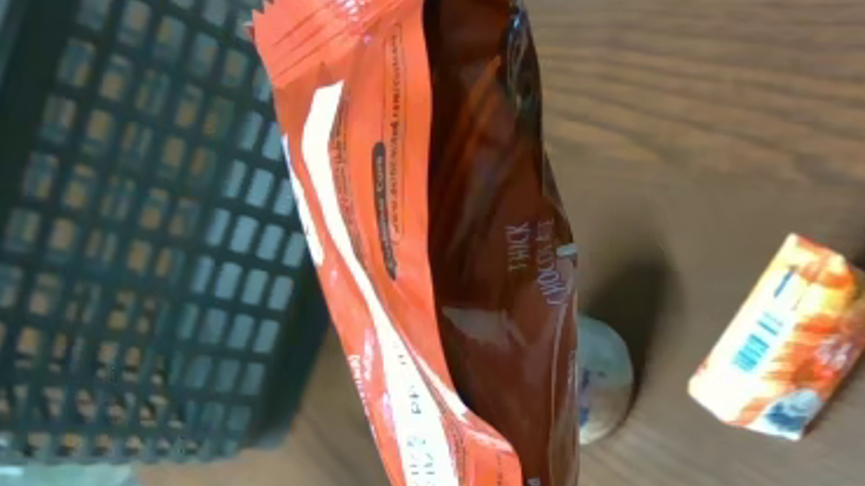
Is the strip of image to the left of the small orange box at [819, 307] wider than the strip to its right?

Yes.

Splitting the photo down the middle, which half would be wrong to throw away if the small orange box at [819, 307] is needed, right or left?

Right.

